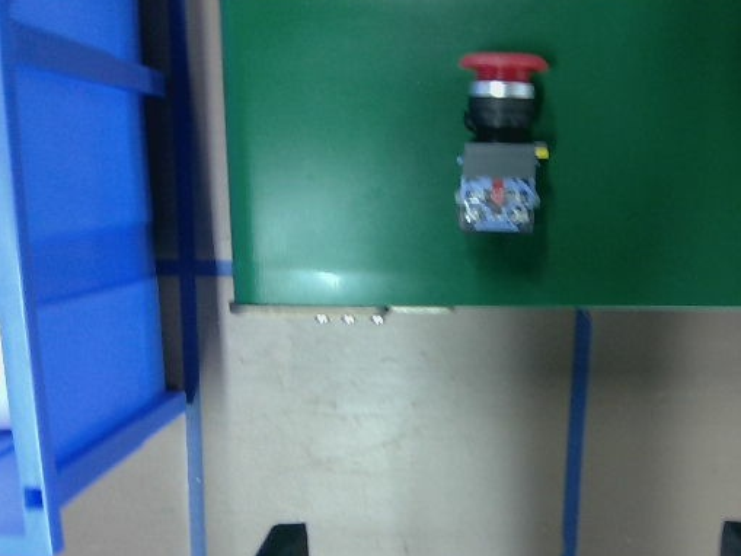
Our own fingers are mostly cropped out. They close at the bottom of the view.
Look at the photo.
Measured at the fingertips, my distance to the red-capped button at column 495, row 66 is 22 centimeters.
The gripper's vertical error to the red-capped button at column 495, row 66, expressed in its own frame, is 14 centimeters up.
